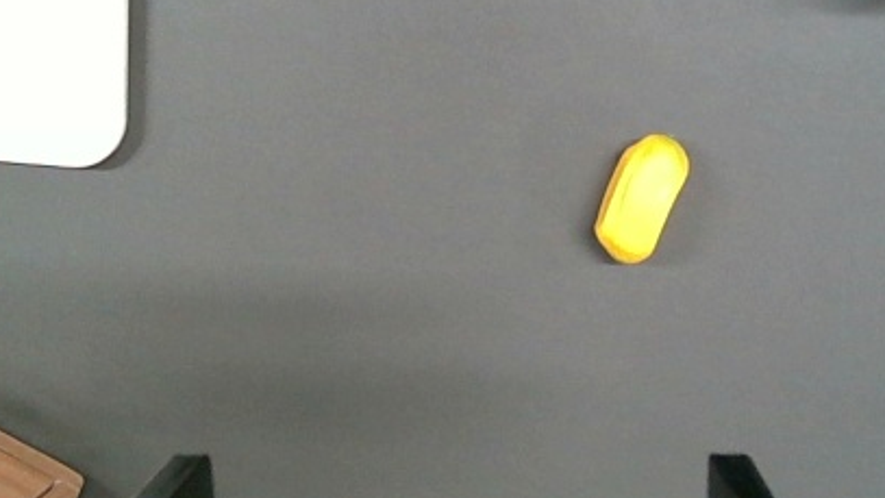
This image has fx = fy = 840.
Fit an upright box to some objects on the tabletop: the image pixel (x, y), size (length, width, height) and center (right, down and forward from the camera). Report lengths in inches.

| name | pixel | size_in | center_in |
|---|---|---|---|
| yellow block | [646, 181] | [3.1, 1.6, 1.7] | [4.8, -1.3, 20.4] |

